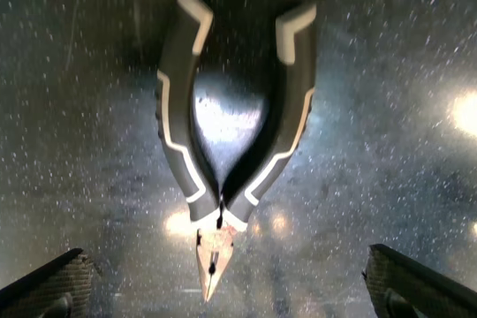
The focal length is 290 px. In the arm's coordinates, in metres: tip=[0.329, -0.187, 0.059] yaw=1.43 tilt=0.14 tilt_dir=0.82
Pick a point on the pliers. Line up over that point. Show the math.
Pliers: at (220, 208)
Where the gripper would land: (217, 200)
Error right in the picture: about 0.002 m
Error up in the picture: about -0.013 m
Picture right, in the arm's axes = (cos(yaw), sin(yaw)) = (cos(1.43), sin(1.43)) = (0.140, 0.990)
Picture up, in the arm's axes = (-sin(yaw), cos(yaw)) = (-0.990, 0.140)
Move = error right * picture right + error up * picture up = 0.002 * (0.140, 0.990) + (-0.013) * (-0.990, 0.140) = (0.013, 0.000) m
Target = tip + move = (0.329, -0.187) + (0.013, 0.000) = (0.342, -0.187) m
Length of the move = sqrt(0.013^2 + 0.000^2) = 0.013 m
Lined up to begin with (within 0.02 m)? 0.013 < 0.02, so yes
